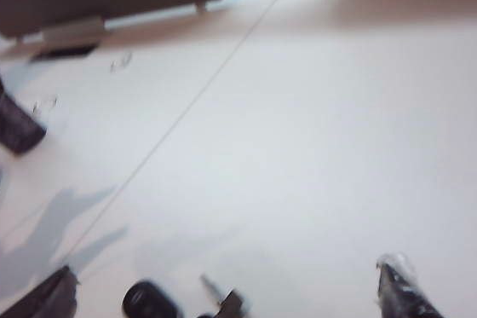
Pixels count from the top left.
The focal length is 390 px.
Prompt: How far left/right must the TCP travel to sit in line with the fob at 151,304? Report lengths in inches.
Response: 3.6 in to the left

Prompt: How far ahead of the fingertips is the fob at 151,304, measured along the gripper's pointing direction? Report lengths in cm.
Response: 13.7 cm

